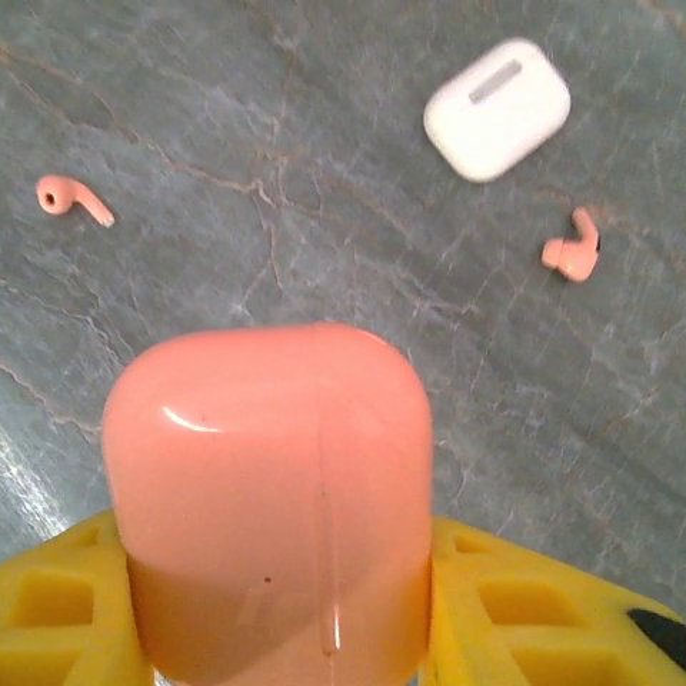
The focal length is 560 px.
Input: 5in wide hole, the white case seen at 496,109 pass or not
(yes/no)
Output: yes
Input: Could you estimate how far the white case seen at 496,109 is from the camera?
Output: About 22.8cm.
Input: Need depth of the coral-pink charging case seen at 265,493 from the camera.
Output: Close to 6.7cm.
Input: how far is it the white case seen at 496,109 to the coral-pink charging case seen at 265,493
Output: About 21.5cm.
